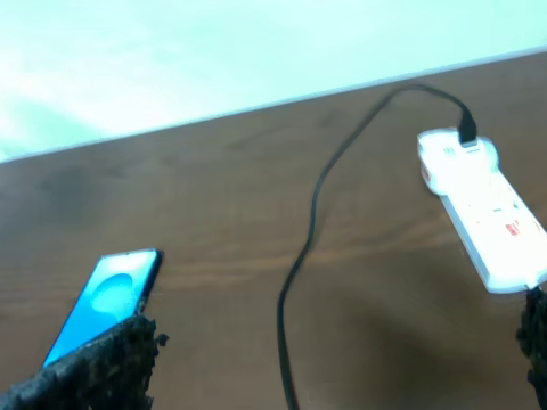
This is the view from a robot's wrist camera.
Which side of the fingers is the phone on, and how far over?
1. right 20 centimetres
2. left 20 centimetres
2. left 20 centimetres
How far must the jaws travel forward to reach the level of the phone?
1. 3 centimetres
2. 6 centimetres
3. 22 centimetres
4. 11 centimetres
3. 22 centimetres
